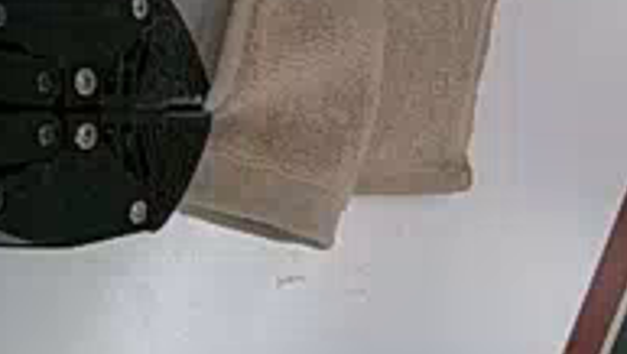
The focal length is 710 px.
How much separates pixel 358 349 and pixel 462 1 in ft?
0.65

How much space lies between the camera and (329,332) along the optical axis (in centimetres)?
38.3

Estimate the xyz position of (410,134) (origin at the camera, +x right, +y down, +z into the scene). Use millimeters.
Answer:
(52, -22, 368)

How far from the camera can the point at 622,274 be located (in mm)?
2740

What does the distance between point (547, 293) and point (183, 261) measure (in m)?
0.31

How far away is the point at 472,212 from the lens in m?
0.43

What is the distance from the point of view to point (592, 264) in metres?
0.55

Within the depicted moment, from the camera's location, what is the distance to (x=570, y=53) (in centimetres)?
43.8

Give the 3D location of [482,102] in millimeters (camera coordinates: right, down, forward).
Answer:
(98, -43, 399)

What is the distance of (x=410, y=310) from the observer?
42.1 centimetres

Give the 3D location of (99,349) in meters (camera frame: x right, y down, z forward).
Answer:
(-0.081, 0.066, 0.305)

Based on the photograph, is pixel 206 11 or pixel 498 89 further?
pixel 498 89

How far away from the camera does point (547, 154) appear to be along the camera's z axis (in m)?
0.46

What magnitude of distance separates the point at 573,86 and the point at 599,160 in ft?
0.27

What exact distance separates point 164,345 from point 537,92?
0.26 m

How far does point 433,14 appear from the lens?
0.35m

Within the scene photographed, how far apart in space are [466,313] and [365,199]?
0.14m

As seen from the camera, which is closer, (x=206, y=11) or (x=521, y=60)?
(x=206, y=11)

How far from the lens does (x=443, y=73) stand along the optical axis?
0.36 m

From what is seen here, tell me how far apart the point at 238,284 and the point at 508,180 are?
0.19 metres
